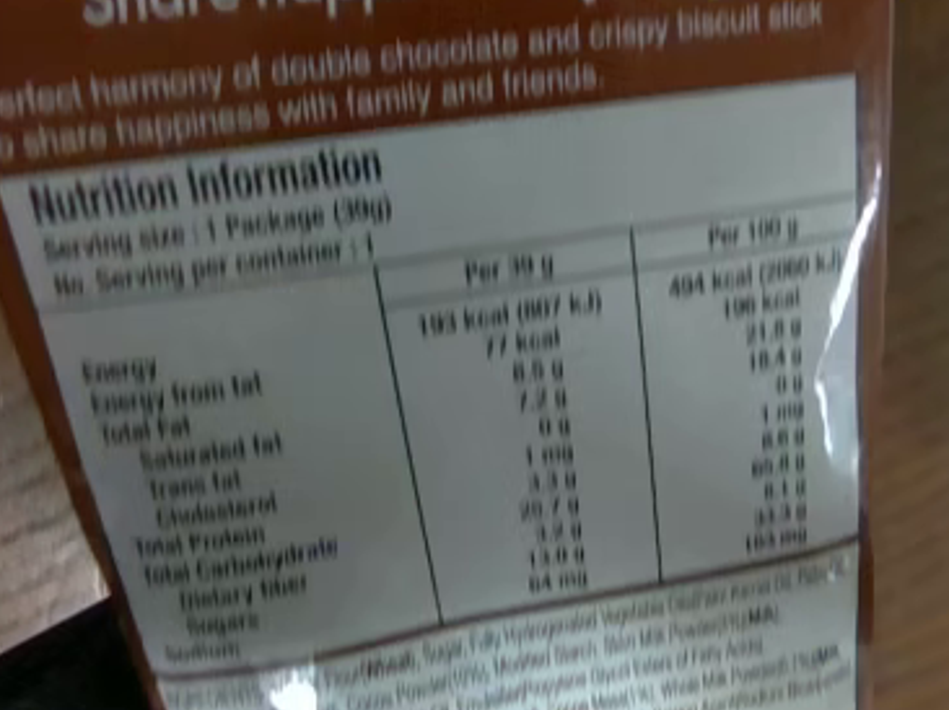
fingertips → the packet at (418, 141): 0.060 m
